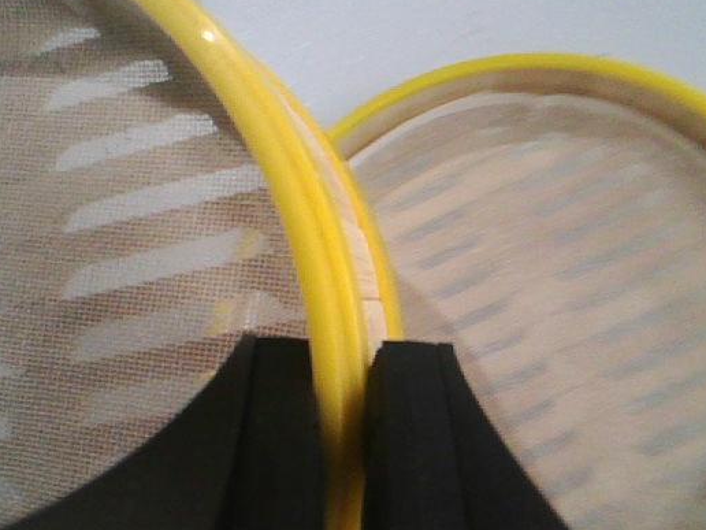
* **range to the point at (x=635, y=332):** 25.7 centimeters
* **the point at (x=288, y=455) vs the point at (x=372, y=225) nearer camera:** The point at (x=288, y=455)
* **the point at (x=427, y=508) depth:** 7.7 centimeters
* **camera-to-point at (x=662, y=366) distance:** 25.3 centimeters
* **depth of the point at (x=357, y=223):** 12.5 centimeters
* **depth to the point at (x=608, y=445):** 25.0 centimeters
